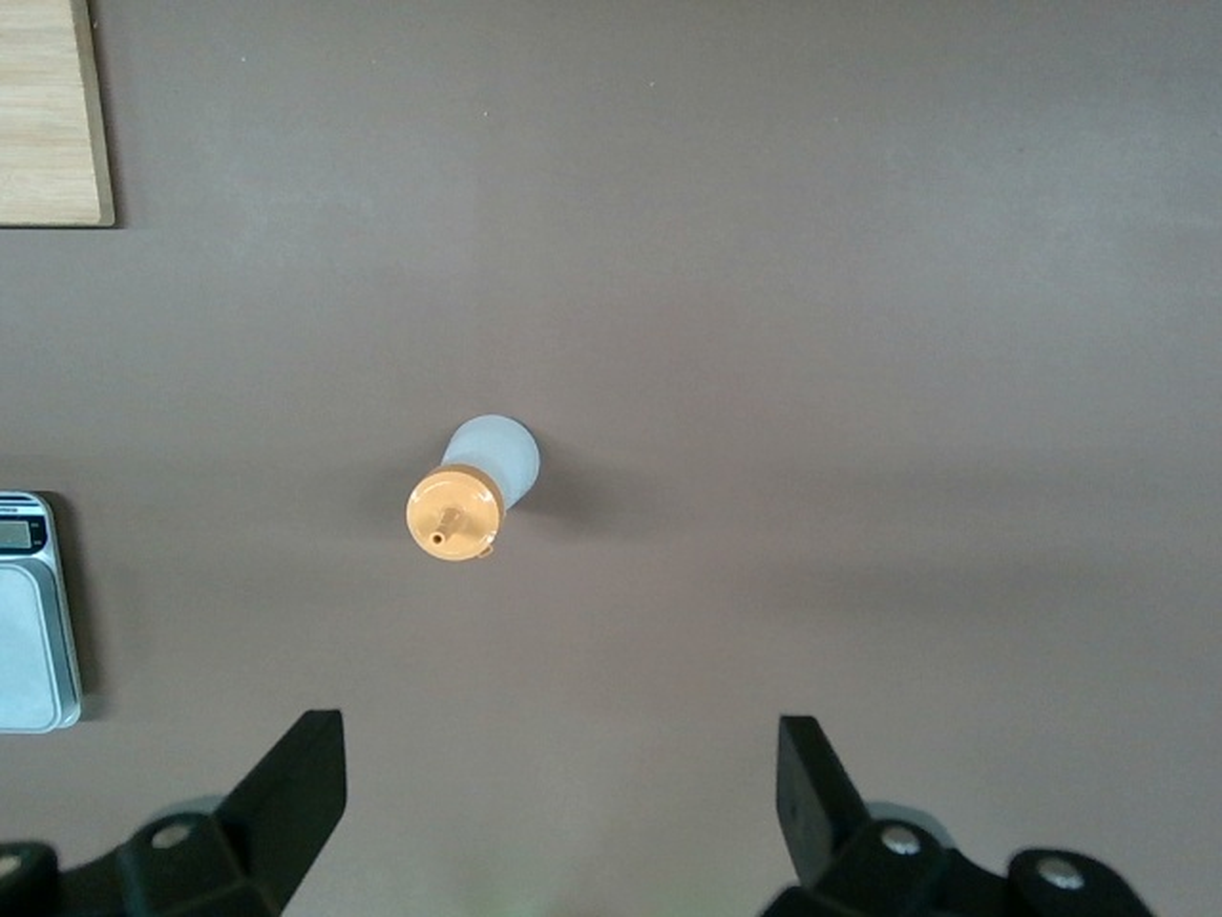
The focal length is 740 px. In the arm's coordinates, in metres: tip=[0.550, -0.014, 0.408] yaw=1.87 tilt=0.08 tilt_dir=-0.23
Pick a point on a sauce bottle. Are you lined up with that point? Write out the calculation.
Sauce bottle: pixel (474, 493)
Going straight down, the gripper lands at: (617, 441)
Error right in the picture ~ -0.076 m
Error up in the picture ~ -0.004 m
Picture right, in the arm's axes = (cos(yaw), sin(yaw)) = (cos(1.87), sin(1.87)) = (-0.295, 0.956)
Picture up, in the arm's axes = (-sin(yaw), cos(yaw)) = (-0.956, -0.295)
Move = error right * picture right + error up * picture up = -0.076 * (-0.295, 0.956) + (-0.004) * (-0.956, -0.295) = (0.026, -0.071) m
Target = tip + move = (0.550, -0.014) + (0.026, -0.071) = (0.576, -0.085) m
Distance to move = sqrt(0.026**2 + (-0.071)**2) = 0.076 m
Lined up (within 0.02 m)? 0.076 >= 0.02, so no
